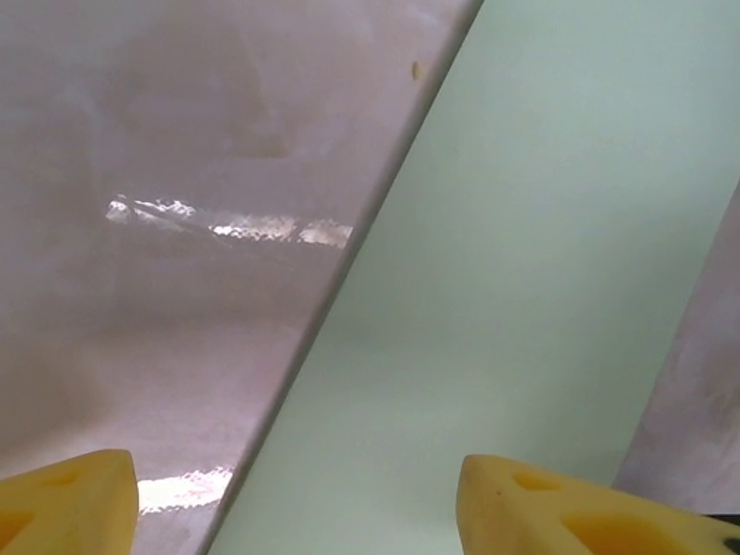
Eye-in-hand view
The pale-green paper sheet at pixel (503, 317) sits 3.1 inches from the gripper's fingertips.
